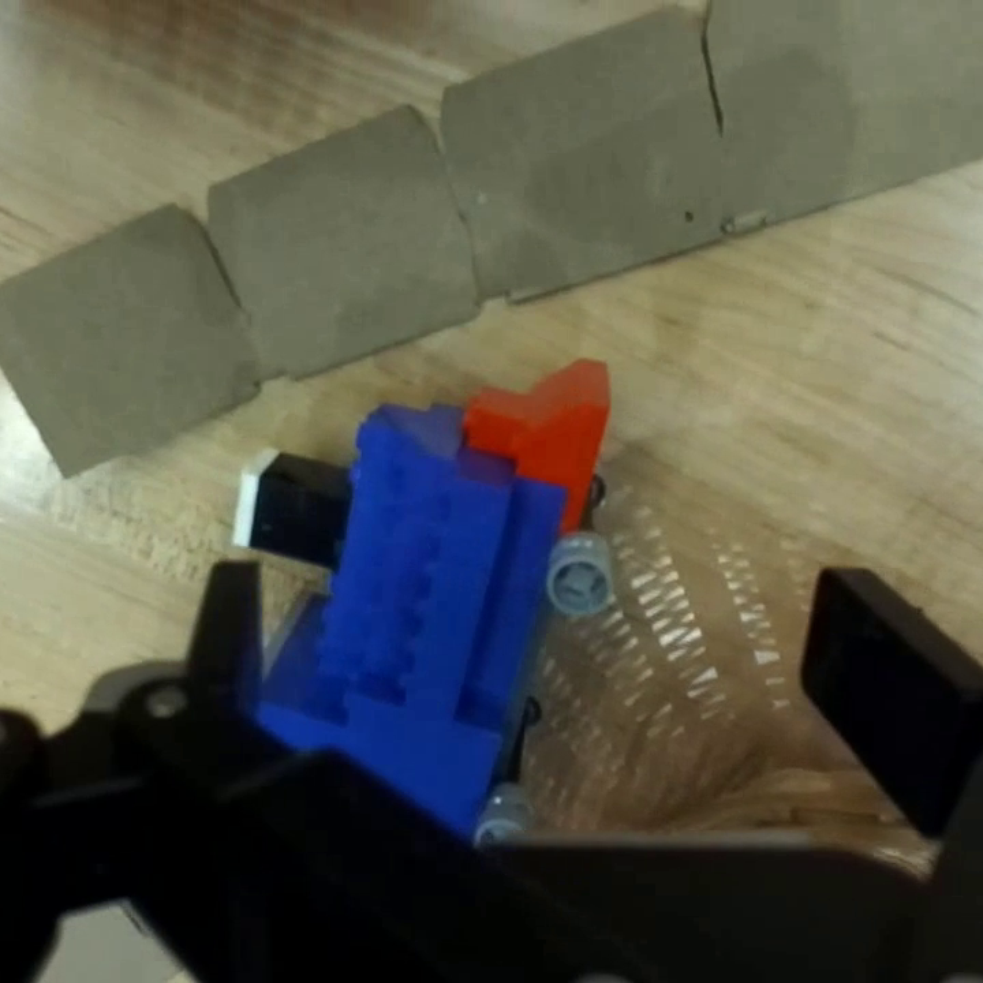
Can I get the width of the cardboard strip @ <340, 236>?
Close to 4.9 centimetres.
